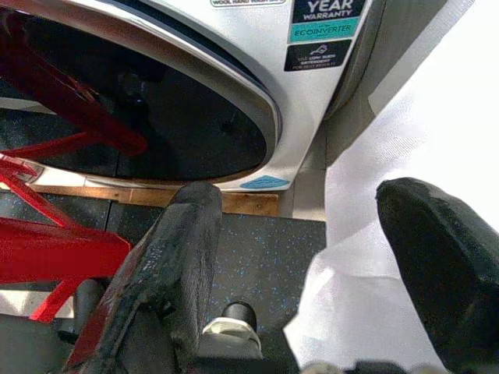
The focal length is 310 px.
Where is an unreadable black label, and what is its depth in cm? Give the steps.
Position in the image: (317, 54)
Edges: (286, 58), (346, 52)
Size in pixels = √((346 - 286)² + (58 - 52)²) = 60 px
Real size ≈ 4.6 cm
Distance = focal length × real size / size in pixels = 310 × 4.6 / 60 = 23.8 cm
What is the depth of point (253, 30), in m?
0.204
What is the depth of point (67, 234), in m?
0.506
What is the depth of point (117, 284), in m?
0.059
